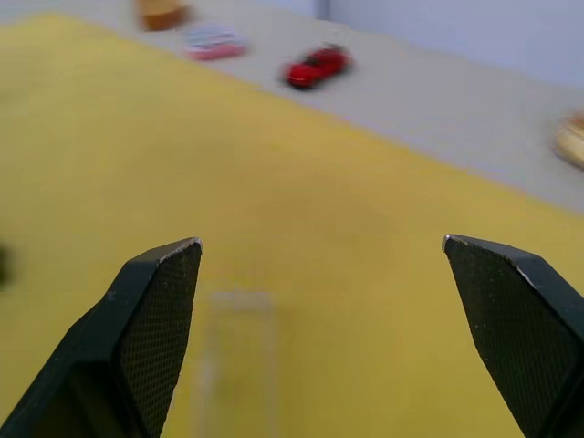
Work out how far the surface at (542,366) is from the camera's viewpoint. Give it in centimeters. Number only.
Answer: 6.3
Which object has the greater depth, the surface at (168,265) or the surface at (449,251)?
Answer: surface at (449,251)
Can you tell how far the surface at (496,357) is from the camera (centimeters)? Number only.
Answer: 7.7
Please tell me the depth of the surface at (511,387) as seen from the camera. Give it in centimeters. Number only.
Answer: 7.2
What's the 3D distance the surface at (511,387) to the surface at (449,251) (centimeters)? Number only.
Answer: 3.7
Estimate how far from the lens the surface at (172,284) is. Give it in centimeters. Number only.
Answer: 7.9
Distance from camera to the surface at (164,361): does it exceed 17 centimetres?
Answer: No
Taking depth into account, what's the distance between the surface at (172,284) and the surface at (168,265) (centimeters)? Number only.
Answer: 0.5
